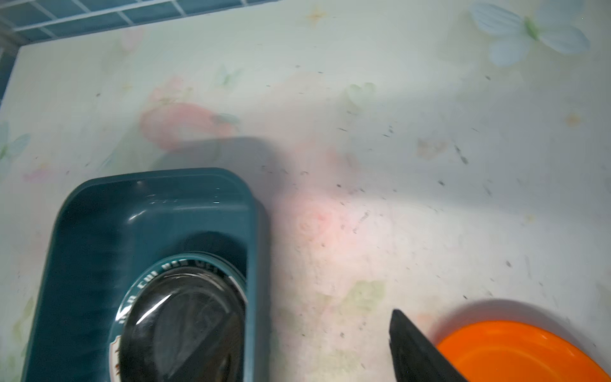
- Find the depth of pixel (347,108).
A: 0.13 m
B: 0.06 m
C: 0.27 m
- C
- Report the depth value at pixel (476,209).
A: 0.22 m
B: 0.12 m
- A
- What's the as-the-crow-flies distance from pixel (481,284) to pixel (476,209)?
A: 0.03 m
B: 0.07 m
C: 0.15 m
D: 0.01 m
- B
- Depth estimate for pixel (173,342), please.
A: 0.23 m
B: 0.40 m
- A
